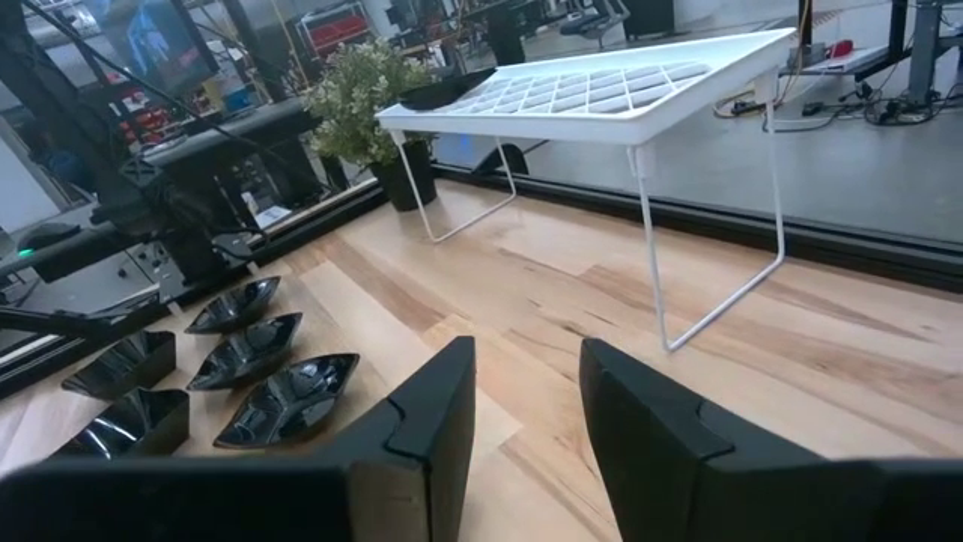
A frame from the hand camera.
Prompt: how much do we shift the wrist sideways to center the fingers on the dish at column 249, row 356
Answer in centimeters. Reply in plain English.
Response: Should be 21.9 cm to the left.

Prompt: How much more must the gripper move forward for its fingers to be level with the dish at column 249, row 356 (centimeters)? Reply in plain English.
Response: Still 28.4 cm.

